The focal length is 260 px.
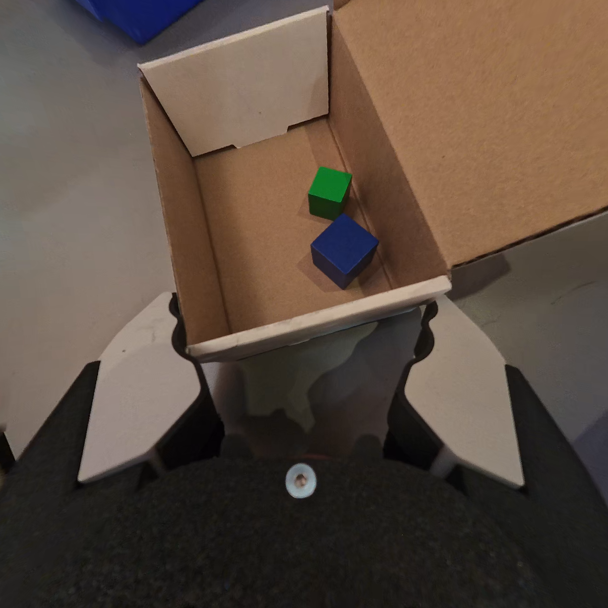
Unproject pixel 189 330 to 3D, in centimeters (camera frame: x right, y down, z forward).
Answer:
(-4.6, 1.1, 10.3)

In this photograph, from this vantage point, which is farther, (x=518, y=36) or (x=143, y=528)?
(x=518, y=36)

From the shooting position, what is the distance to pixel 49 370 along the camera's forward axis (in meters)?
0.15

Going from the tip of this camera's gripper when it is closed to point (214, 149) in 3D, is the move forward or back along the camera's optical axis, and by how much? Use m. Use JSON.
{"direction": "forward", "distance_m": 0.038}

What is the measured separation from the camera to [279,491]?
48 millimetres

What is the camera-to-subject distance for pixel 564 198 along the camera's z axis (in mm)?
84

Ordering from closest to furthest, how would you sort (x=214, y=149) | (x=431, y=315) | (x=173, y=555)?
(x=173, y=555) → (x=431, y=315) → (x=214, y=149)

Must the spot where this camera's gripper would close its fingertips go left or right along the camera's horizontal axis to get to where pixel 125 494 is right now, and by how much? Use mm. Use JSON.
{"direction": "left", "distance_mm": 35}

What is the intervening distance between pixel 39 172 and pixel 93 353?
0.15 m

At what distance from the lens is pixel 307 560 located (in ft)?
0.13

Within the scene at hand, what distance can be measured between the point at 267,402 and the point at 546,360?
15.0 centimetres

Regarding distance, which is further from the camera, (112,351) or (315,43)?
(315,43)

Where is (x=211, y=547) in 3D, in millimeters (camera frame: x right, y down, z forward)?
(-15, 39, 41)

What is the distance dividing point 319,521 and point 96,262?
199mm

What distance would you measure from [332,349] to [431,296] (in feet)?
0.21

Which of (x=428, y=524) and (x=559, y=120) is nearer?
(x=428, y=524)

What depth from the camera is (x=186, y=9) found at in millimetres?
218

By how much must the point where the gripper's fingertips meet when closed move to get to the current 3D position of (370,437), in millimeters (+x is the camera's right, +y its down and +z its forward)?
(16, 41, -84)

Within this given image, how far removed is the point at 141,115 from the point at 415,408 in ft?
0.87

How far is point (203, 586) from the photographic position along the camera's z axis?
0.04 m

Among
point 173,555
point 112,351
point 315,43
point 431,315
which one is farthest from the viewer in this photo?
point 315,43

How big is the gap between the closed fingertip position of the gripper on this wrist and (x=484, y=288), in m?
0.10

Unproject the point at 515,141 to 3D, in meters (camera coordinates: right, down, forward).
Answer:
(0.076, -0.058, 0.091)

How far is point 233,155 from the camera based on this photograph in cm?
17.9

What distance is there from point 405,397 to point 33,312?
0.733 ft

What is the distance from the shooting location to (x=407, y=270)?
0.409 feet

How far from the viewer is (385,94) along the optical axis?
0.368ft
